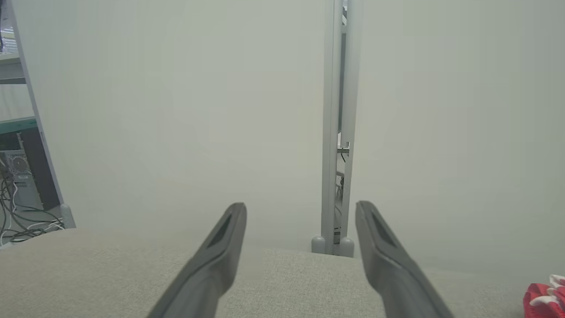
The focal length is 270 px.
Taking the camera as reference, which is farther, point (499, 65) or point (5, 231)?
point (5, 231)

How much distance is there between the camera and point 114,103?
31.06 inches

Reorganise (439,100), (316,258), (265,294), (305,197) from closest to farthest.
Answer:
(265,294)
(316,258)
(439,100)
(305,197)

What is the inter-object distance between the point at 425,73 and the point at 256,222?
562 mm

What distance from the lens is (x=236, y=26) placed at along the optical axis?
633mm

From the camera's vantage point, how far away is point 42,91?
2.753ft

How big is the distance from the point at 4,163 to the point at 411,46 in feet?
5.645

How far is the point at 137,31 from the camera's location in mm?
711

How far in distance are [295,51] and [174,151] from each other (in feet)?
1.447

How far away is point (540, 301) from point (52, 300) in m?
0.552

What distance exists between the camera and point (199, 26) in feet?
2.168

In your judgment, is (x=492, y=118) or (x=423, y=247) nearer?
(x=492, y=118)

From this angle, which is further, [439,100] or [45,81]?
[45,81]

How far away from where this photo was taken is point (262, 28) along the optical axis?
0.613 m

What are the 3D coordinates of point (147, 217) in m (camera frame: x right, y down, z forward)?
(-0.433, 0.191, 0.884)

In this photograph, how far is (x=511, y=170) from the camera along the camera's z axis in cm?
53.2

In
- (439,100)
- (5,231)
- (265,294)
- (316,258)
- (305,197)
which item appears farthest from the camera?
(5,231)

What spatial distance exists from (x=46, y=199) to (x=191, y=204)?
102.6cm

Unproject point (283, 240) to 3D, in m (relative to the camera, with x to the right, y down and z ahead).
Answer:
(0.002, 0.230, 0.762)

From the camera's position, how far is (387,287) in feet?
0.245

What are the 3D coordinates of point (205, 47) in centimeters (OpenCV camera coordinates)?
(-18.9, -27.3, 67.7)

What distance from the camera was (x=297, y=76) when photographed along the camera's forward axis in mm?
623

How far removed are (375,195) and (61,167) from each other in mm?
992
